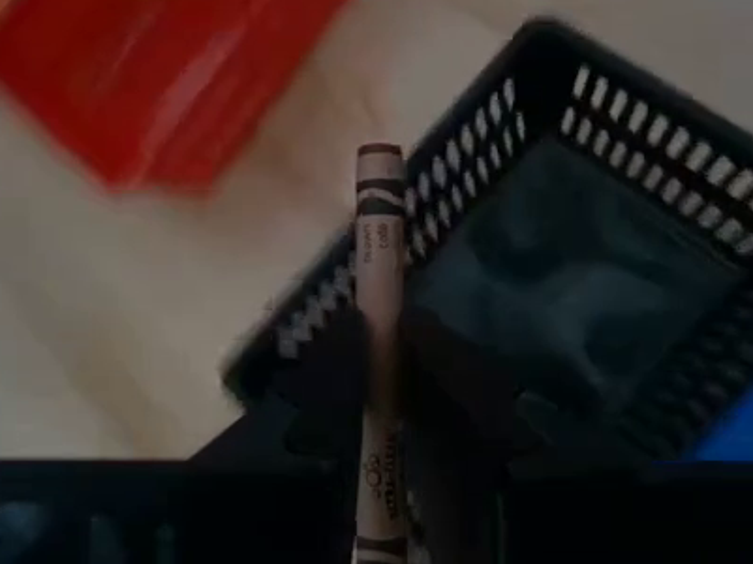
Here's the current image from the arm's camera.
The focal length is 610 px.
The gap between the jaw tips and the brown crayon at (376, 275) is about 16mm.
